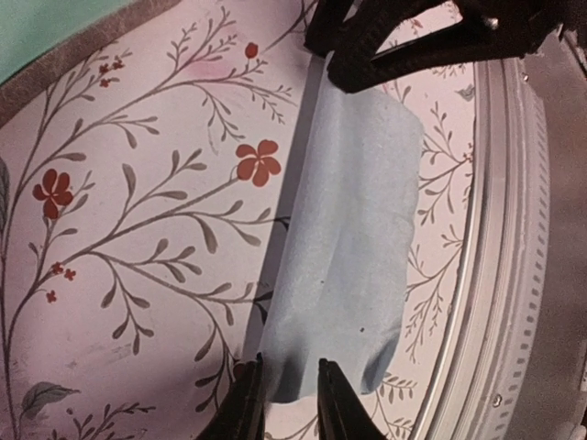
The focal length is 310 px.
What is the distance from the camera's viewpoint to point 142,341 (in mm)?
90

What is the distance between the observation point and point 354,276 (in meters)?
0.121

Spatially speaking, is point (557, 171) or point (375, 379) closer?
point (375, 379)

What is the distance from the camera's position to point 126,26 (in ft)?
0.293

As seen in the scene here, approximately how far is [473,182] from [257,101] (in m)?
0.135

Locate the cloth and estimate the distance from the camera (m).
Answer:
[344,247], 0.121 m

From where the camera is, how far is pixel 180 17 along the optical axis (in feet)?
0.341

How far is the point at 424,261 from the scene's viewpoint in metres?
0.142

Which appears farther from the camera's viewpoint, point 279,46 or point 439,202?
point 439,202

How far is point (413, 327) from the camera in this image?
136 millimetres

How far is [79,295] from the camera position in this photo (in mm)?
83

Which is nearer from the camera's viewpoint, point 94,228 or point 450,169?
point 94,228

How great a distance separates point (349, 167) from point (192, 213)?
66 millimetres

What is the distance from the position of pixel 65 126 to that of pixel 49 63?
0.075ft

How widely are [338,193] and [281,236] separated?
0.095 feet

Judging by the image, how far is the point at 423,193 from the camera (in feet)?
0.476

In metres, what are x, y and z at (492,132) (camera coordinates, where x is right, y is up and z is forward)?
(0.142, 0.059, 0.184)

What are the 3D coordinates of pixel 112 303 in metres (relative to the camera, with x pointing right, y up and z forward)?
(-0.058, -0.029, 0.087)
